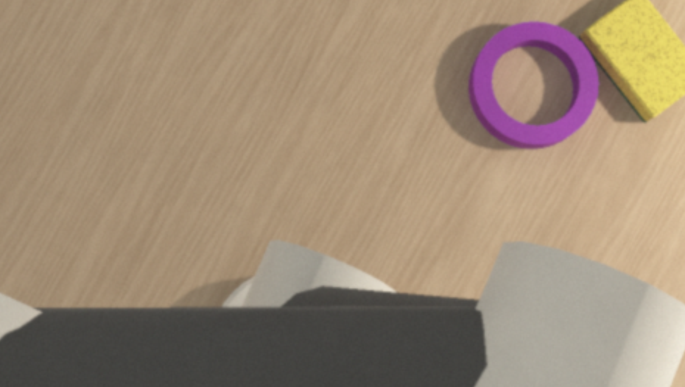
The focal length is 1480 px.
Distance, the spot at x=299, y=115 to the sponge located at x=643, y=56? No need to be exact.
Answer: Approximately 0.3 m.
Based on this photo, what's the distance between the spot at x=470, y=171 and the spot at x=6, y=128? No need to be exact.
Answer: They're about 0.4 m apart.
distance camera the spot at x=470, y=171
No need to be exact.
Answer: Its depth is about 1.3 m.
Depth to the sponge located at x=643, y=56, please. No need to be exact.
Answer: Somewhere near 1.3 m.
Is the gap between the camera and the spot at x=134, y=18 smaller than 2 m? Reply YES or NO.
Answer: YES
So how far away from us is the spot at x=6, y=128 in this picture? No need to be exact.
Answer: About 1.3 m from the camera.
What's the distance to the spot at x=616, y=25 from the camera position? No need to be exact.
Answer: It's about 1.3 m away.
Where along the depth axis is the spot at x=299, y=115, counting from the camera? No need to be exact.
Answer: That's 1.3 m.
